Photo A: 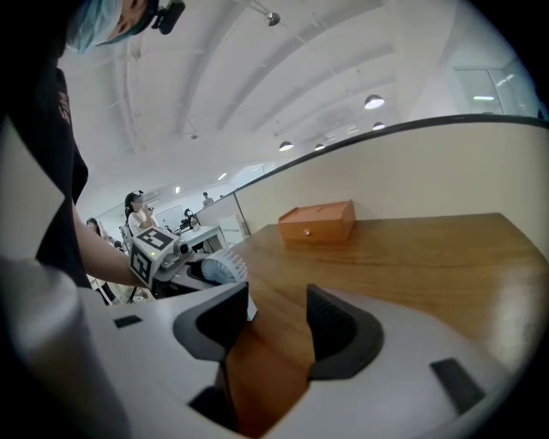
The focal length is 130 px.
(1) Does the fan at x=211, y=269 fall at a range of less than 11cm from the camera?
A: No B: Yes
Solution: A
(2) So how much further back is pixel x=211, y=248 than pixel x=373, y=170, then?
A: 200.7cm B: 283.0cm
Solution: A
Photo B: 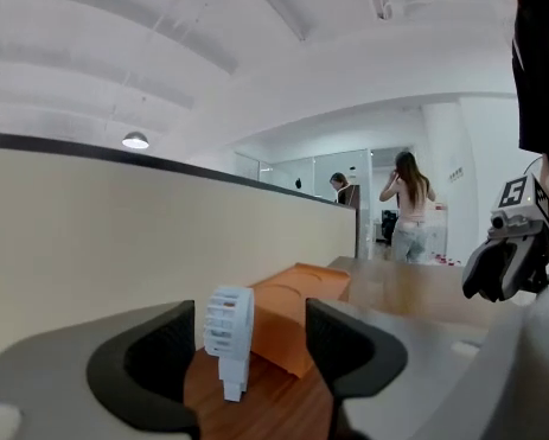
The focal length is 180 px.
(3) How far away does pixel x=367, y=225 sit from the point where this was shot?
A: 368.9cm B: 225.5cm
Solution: A
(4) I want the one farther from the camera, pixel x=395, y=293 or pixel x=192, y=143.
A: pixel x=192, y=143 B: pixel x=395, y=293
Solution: A
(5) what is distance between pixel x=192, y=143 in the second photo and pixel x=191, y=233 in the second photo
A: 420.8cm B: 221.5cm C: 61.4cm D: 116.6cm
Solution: A
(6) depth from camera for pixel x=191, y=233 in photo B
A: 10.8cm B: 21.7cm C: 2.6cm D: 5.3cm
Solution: B
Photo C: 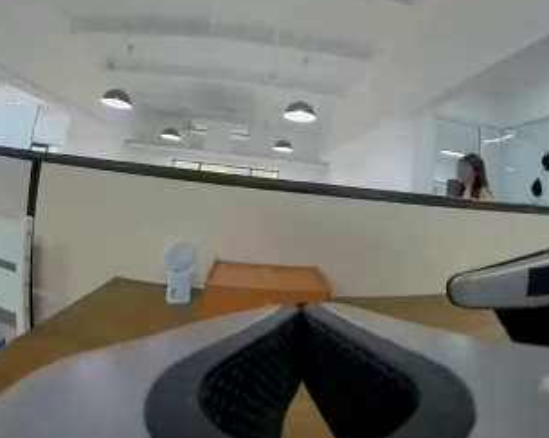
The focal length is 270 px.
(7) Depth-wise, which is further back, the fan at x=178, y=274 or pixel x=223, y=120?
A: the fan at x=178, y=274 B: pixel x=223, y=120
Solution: B
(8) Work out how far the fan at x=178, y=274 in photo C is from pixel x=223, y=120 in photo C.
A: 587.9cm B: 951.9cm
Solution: A
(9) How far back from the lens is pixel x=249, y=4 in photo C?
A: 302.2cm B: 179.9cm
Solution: A
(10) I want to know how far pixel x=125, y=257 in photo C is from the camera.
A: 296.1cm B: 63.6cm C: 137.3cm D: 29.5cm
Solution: B
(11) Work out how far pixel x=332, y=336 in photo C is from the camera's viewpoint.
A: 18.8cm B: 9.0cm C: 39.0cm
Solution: B
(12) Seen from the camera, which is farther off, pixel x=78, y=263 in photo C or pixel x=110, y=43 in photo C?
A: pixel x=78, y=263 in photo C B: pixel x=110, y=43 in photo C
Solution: B
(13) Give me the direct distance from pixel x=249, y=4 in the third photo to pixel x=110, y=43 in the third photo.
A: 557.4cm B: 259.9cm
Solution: B
